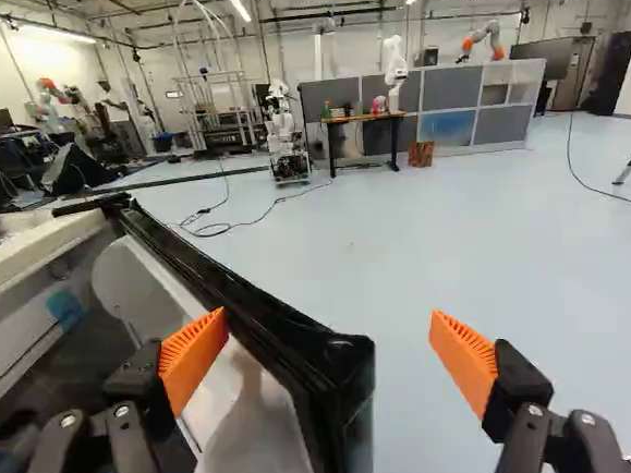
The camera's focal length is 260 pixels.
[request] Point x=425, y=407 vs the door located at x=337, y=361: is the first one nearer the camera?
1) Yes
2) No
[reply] 2
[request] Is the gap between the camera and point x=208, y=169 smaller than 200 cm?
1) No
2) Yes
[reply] 1
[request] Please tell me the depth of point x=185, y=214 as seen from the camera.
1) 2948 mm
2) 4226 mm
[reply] 1
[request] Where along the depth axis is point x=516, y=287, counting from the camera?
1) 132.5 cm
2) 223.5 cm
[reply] 1
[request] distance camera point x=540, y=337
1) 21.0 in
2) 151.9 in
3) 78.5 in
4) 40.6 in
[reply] 4
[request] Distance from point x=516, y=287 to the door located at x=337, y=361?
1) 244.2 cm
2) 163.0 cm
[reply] 2
